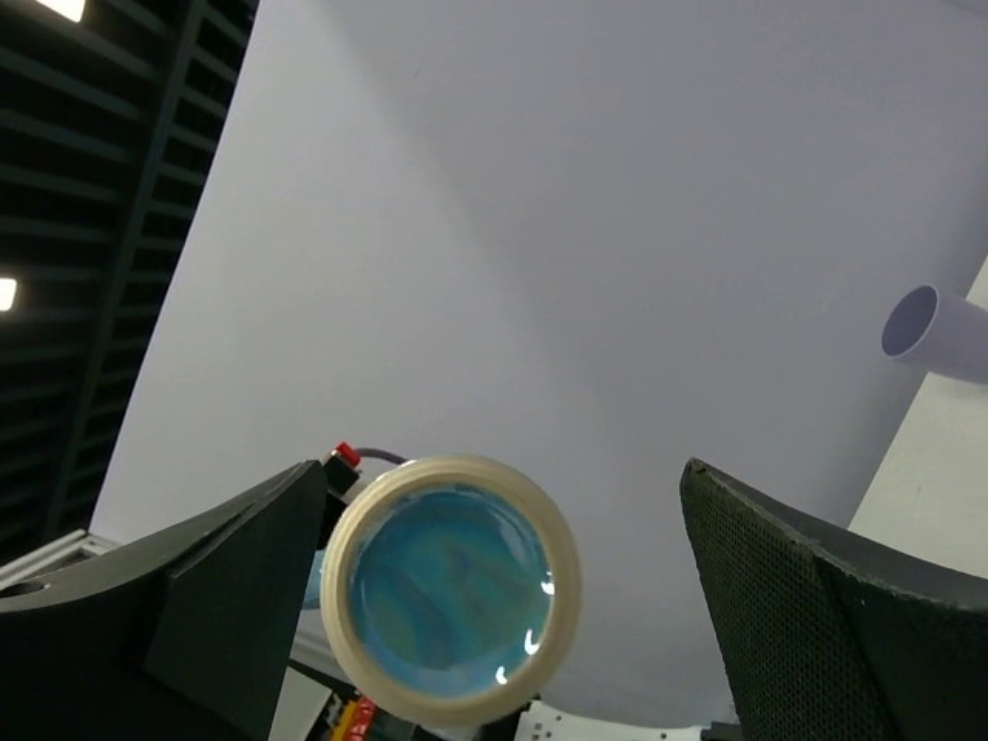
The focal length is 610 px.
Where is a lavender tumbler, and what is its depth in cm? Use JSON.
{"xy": [934, 332], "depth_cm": 54.2}
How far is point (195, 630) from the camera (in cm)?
8.6
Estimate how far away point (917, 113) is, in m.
0.696
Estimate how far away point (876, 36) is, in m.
0.689
